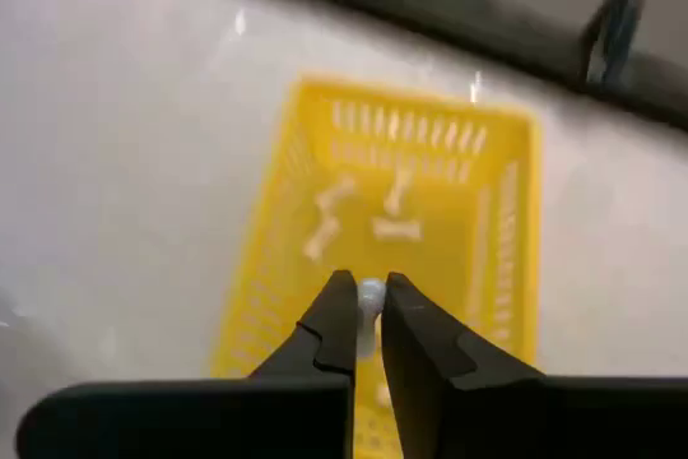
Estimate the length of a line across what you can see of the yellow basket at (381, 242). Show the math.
Real size ≈ 11.4 cm
Opposite edges: (253, 227), (537, 235)
Size in pixels = sqrt((537 - 253)^2 + (235 - 227)^2) = 284 px
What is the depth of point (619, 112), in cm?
25.4
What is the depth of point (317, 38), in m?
0.274
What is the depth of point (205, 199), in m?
0.232
